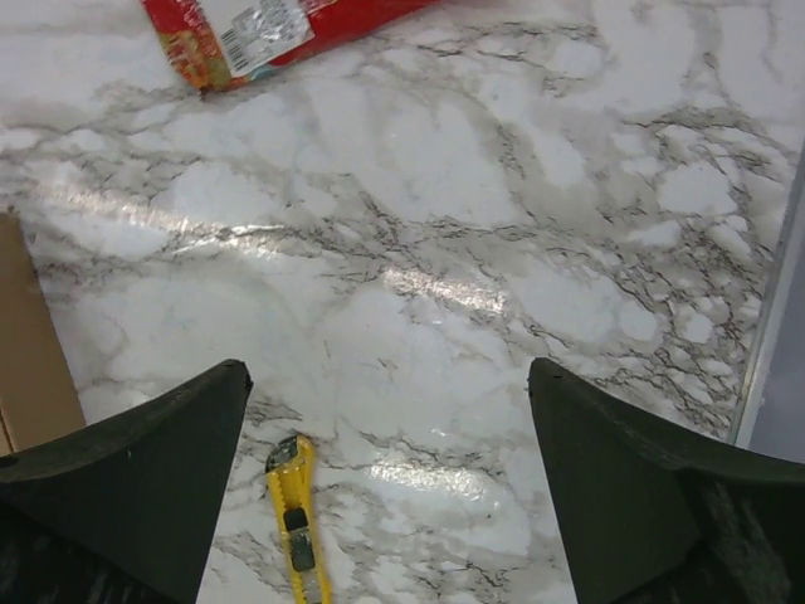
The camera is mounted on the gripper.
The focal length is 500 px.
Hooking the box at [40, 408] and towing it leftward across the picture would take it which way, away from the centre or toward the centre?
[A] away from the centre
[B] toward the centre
[A]
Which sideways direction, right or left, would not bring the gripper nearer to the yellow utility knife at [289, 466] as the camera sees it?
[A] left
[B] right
[B]
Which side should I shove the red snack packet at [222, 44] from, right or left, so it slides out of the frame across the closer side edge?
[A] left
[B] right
[B]
